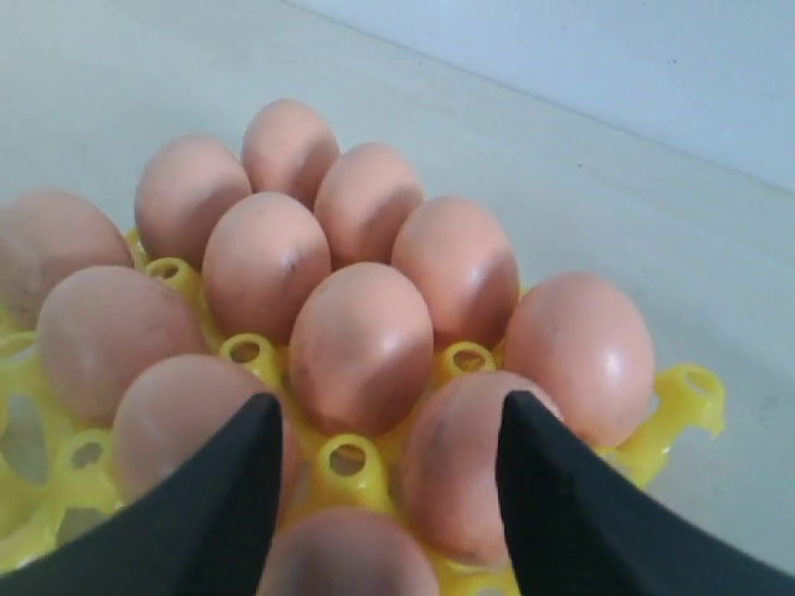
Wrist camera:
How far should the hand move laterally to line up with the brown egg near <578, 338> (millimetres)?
50 mm to the right

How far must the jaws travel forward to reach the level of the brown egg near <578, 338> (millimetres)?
46 mm

